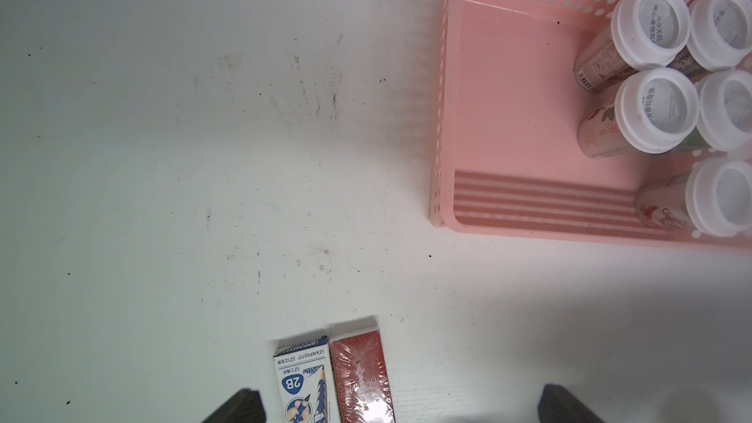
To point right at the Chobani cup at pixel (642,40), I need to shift 21.5 centimetres right and 11.5 centimetres up.
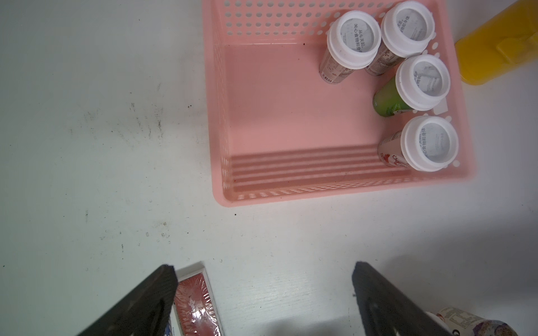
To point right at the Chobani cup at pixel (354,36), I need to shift 12.2 centimetres right and 11.9 centimetres up.
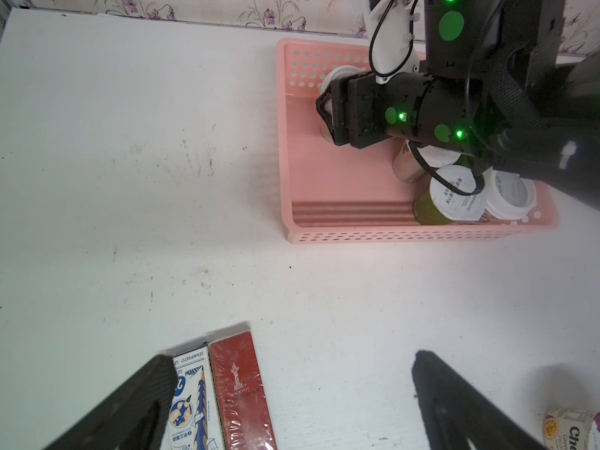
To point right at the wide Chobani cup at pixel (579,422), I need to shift 31.0 centimetres right and 22.0 centimetres down.
